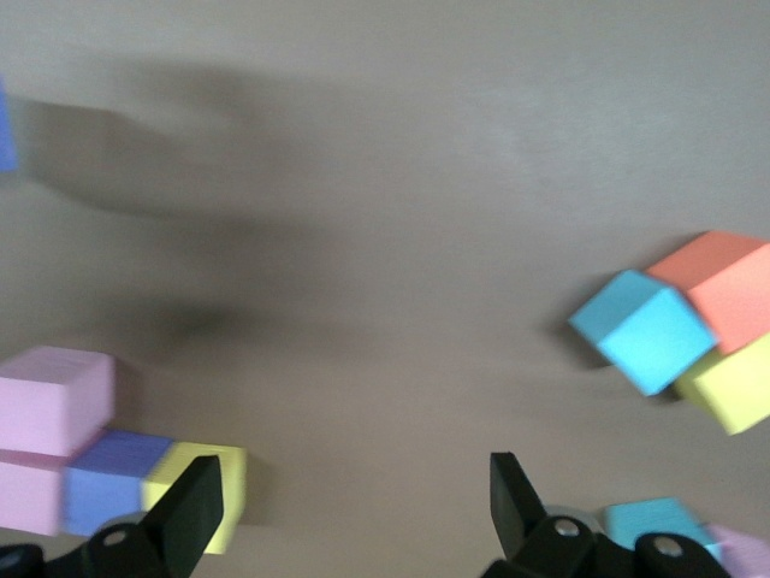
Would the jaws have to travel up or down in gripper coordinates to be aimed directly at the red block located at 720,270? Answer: For pointing at the red block located at 720,270, the required vertical shift in the gripper's frame is up.
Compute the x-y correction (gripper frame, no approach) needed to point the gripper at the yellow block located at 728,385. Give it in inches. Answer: Move 10.4 inches to the right and 1.2 inches down.
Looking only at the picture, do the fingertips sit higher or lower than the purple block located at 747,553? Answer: The fingertips are higher in the picture.
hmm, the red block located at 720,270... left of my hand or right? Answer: I'm going with right.
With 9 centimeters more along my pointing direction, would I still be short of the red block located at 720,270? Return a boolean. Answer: True
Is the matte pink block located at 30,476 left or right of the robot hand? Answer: Confirmed: left.
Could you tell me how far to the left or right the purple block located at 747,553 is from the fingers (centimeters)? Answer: Best guess: 33.1 centimeters to the right.
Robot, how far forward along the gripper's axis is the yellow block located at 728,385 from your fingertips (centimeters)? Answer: Still 17.1 centimeters.
